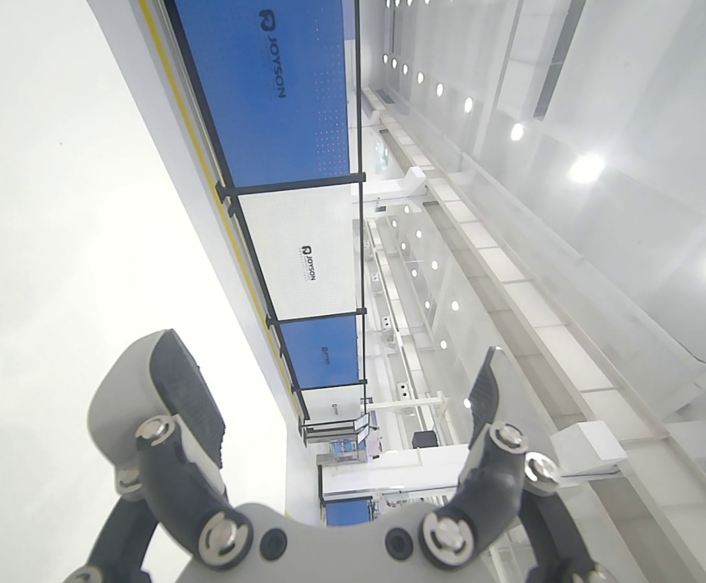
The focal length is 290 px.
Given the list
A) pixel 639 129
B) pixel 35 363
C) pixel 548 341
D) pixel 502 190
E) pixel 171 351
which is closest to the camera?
pixel 171 351

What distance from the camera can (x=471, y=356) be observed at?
4.808 meters

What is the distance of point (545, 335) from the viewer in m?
3.419

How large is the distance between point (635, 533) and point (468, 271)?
3.500 metres

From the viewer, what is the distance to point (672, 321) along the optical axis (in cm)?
262.4

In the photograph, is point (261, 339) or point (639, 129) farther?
point (639, 129)

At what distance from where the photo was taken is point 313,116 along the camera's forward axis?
1649 millimetres

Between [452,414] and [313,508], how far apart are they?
2.688 metres

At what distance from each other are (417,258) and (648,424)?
4218mm

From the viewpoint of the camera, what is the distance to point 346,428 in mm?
3373

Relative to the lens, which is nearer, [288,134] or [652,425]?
[288,134]

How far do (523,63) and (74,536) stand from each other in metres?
5.243

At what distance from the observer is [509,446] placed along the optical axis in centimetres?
7.9

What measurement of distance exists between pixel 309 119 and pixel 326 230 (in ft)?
2.110

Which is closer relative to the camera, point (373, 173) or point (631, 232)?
point (631, 232)

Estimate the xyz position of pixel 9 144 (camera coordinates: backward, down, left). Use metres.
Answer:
(-0.168, -0.085, 0.203)

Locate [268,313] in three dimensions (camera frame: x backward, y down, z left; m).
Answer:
(-2.390, 0.206, 0.719)

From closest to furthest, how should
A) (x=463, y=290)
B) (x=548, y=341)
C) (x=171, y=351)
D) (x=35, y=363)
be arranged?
(x=171, y=351)
(x=35, y=363)
(x=548, y=341)
(x=463, y=290)

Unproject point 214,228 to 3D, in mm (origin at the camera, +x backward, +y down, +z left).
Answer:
(-1747, -368, 840)

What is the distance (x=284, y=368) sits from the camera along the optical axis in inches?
107.67

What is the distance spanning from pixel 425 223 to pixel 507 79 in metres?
2.344

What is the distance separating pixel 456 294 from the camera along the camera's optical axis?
5.234 meters

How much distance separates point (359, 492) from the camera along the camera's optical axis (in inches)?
134.52
